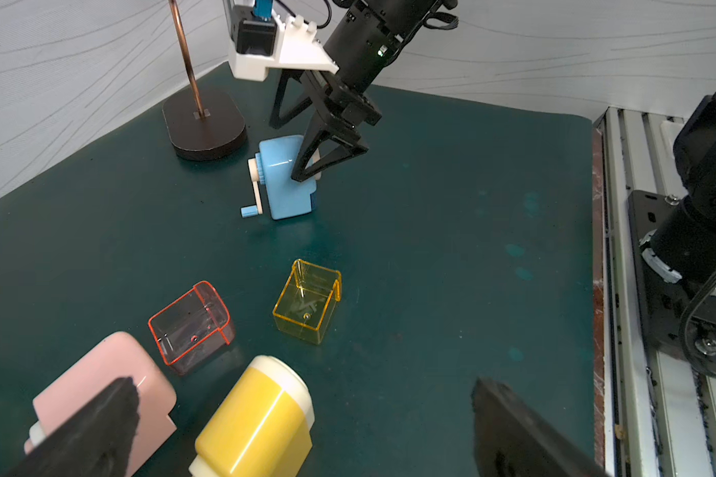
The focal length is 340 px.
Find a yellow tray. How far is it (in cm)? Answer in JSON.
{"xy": [308, 303], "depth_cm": 33.0}
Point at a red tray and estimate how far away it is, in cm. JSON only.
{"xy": [190, 327], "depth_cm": 31.9}
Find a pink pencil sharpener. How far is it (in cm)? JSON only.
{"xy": [114, 358], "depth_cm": 22.6}
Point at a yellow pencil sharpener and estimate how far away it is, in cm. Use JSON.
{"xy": [253, 441], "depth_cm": 18.6}
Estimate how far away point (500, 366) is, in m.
0.279
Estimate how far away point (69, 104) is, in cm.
54.7
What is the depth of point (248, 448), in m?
0.183
